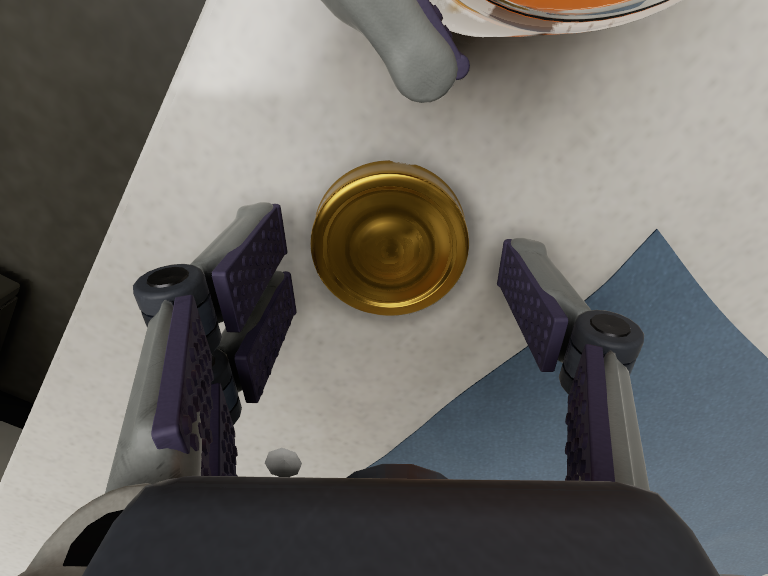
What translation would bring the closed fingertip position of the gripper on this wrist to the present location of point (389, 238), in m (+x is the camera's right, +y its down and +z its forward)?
(-0.001, -0.016, 0.014)

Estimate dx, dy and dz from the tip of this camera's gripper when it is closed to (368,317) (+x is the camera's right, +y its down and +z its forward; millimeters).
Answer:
(-10, 16, 49)

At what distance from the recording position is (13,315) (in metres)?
1.321

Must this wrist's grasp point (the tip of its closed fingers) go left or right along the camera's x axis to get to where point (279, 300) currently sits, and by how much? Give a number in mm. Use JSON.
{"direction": "left", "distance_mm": 39}

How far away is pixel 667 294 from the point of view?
0.172 meters

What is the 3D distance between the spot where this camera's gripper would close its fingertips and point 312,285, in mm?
53

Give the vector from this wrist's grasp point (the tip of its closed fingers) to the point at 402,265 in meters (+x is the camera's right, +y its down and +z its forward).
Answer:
(0.004, -0.006, 0.020)

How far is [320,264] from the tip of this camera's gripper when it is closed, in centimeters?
3.4

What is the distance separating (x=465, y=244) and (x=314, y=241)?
5.5 cm

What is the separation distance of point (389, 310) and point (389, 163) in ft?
0.187

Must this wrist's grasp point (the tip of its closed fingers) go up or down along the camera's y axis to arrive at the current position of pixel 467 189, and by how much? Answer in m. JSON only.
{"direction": "up", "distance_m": 0.035}

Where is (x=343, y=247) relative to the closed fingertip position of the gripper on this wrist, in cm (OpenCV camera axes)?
(-1.8, -1.3, 1.7)

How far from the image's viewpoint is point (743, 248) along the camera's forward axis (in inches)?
6.34

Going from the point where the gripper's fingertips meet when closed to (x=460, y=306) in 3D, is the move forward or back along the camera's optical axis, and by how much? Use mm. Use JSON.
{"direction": "forward", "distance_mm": 45}

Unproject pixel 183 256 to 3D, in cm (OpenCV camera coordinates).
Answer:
(-8.4, -1.3, 16.7)

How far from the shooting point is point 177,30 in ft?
2.942

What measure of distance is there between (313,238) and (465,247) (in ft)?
0.183

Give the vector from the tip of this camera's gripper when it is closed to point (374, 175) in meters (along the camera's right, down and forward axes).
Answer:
(-0.007, -0.036, 0.002)

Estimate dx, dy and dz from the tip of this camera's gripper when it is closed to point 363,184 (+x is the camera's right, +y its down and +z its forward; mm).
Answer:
(-10, -33, 3)

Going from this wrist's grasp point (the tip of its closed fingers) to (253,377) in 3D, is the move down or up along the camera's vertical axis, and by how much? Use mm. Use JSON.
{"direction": "down", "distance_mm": 27}
